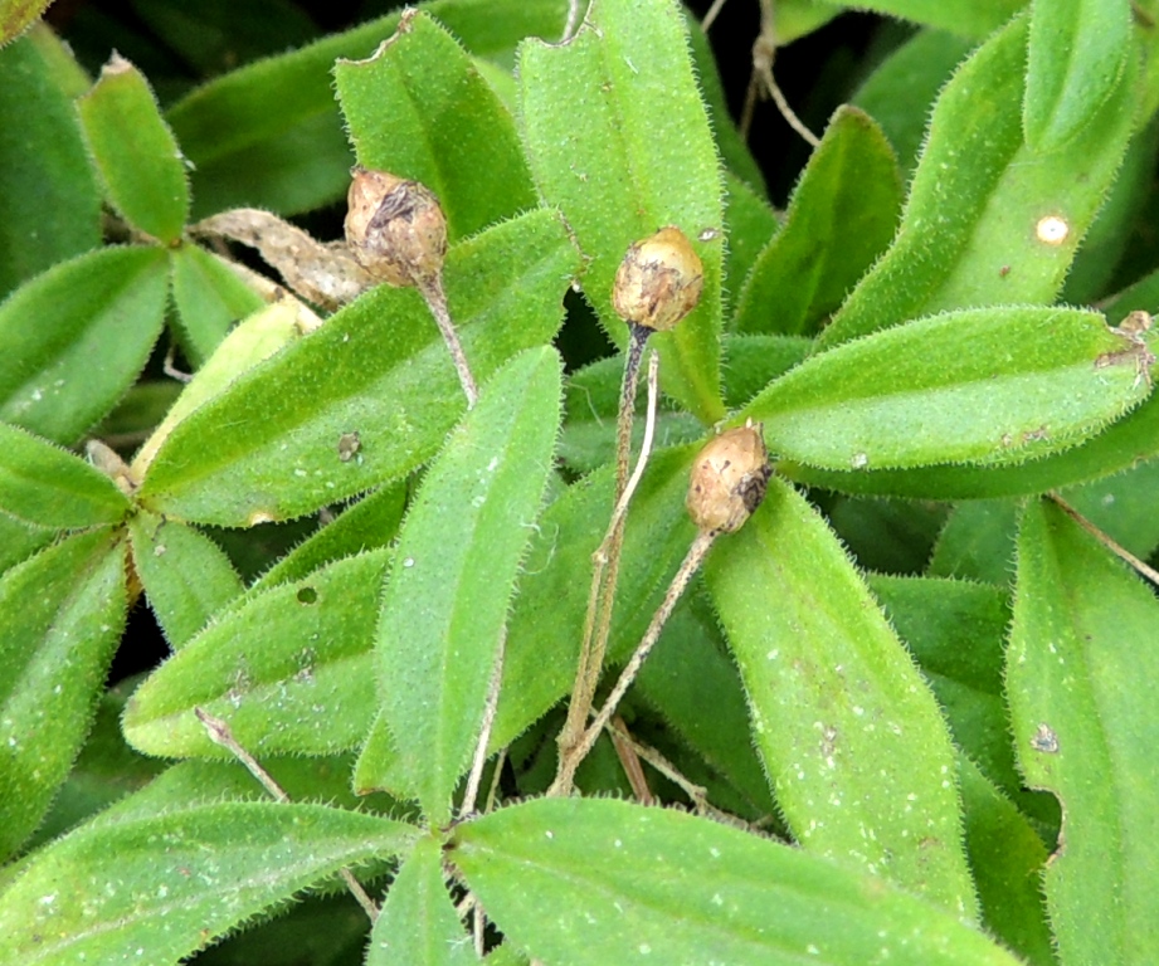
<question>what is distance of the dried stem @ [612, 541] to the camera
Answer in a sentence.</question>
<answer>The distance between the lens and the dried stem @ [612, 541] is 8.4 centimeters.</answer>
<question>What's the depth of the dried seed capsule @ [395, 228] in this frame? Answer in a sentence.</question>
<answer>From the viewpoint of this photo, the dried seed capsule @ [395, 228] is 8.5 centimeters away.</answer>
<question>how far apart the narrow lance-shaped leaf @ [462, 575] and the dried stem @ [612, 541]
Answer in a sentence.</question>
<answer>The segment joining the narrow lance-shaped leaf @ [462, 575] and the dried stem @ [612, 541] has a length of 0.9 centimeters.</answer>
